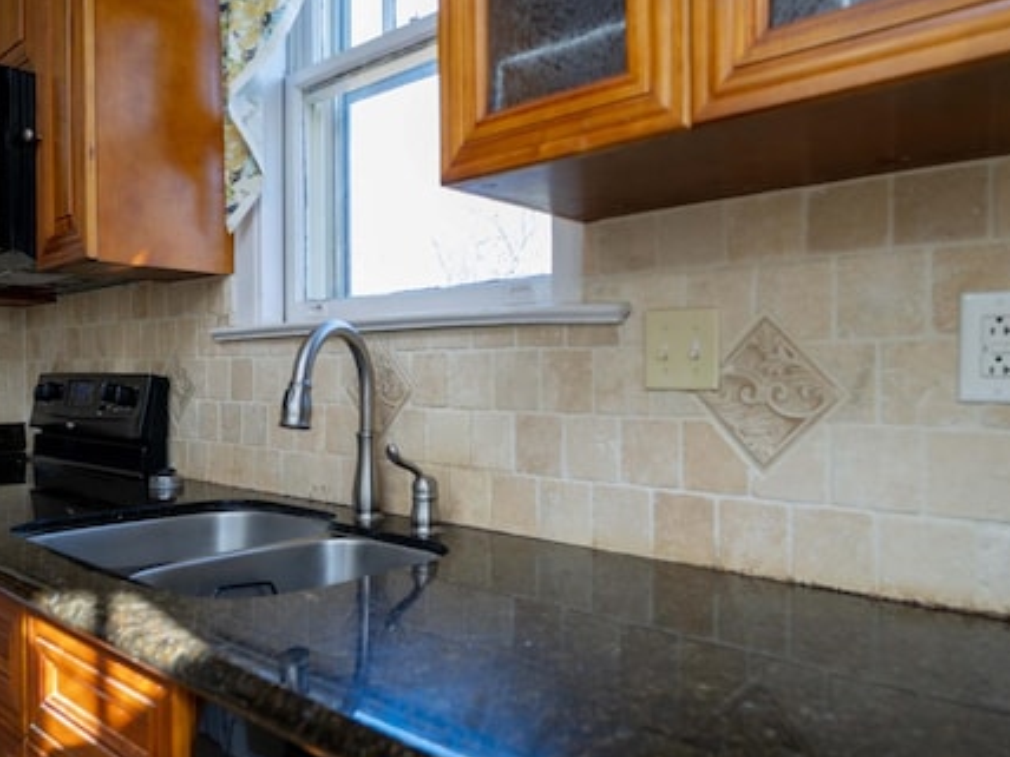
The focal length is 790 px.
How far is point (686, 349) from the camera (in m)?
1.104
